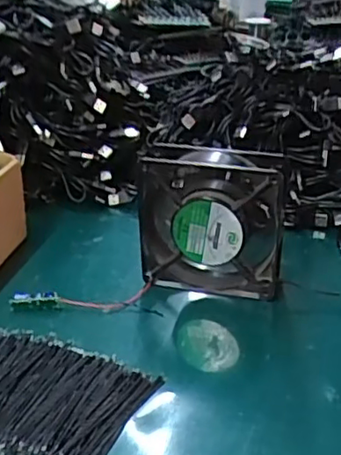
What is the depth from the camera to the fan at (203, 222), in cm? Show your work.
Edge pixels: (211, 147), (211, 295)
True span parallel to the image plane ≈ 12.9 cm
Span in pixels = 295 − 147 = 148 px
Focal length ≈ 610 px
Distance from the camera = focal length × true span ÷ span in pixels = 610 × 12.9 ÷ 148 = 53.2 cm
